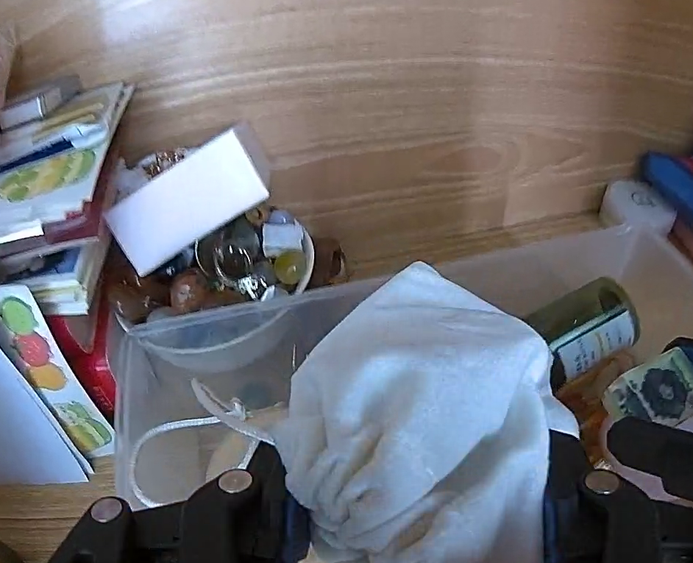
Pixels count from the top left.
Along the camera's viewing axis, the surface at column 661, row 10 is 0.23 metres out.
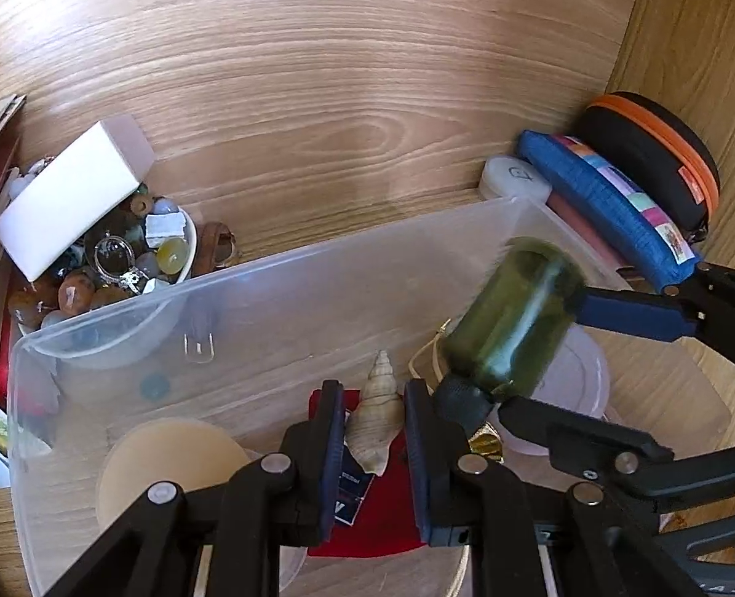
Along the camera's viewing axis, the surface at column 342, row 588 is 0.12 metres out.
